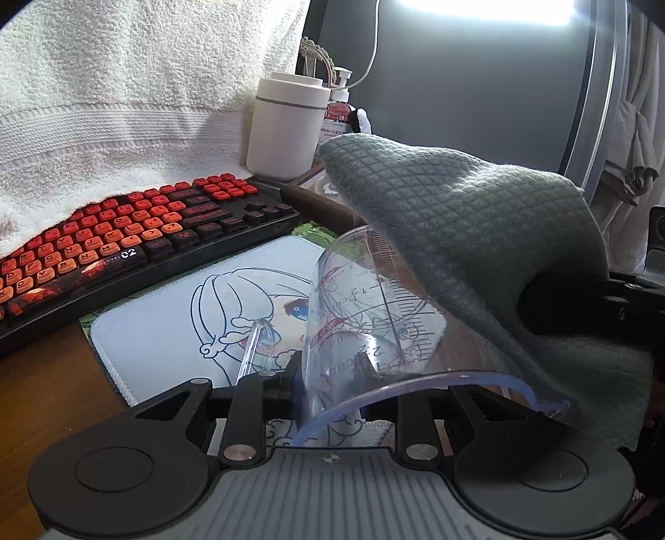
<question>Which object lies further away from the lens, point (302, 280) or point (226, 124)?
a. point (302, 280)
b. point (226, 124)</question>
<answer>b.</answer>
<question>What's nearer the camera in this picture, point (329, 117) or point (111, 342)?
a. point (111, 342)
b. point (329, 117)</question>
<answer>a.</answer>
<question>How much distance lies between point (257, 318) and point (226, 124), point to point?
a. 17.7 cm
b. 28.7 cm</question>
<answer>b.</answer>
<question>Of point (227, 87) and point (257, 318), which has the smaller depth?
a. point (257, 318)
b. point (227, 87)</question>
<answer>a.</answer>
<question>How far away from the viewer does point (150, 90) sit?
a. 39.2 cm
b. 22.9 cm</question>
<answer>b.</answer>
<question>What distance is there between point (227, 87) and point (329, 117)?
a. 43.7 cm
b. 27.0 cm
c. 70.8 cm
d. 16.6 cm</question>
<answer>d.</answer>
